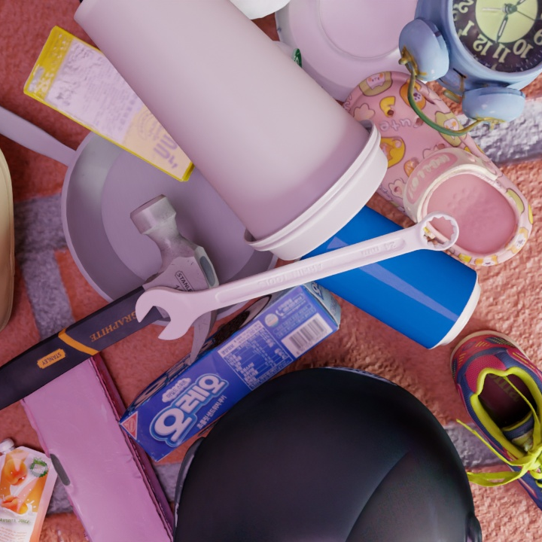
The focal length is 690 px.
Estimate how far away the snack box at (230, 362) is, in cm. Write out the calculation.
Edge pixels: (132, 439), (328, 291)
Actual span parallel to the image plane ≈ 22.8 cm
Apparent span = √((328 − 132)² + (439 − 291)²) = 246 px
Distance from the camera = focal length × actual span ÷ apparent span = 690 × 22.8 ÷ 246 = 64.0 cm
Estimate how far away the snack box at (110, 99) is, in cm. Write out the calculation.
Edge pixels: (29, 74), (193, 167)
Actual span parallel to the image plane ≈ 15.5 cm
Apparent span = √((193 − 29)² + (167 − 74)²) = 189 px
Distance from the camera = focal length × actual span ÷ apparent span = 690 × 15.5 ÷ 189 = 56.6 cm
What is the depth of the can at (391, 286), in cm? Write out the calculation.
Edge pixels: (328, 239), (467, 322)
Actual span parallel to the image plane ≈ 13.8 cm
Apparent span = √((467 − 328)² + (322 − 239)²) = 162 px
Distance from the camera = focal length × actual span ÷ apparent span = 690 × 13.8 ÷ 162 = 58.8 cm
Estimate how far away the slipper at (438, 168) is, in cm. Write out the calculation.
Edge pixels: (359, 82), (509, 259)
Actual span parallel to the image plane ≈ 19.0 cm
Apparent span = √((509 − 359)² + (259 − 82)²) = 232 px
Distance from the camera = focal length × actual span ÷ apparent span = 690 × 19.0 ÷ 232 = 56.5 cm
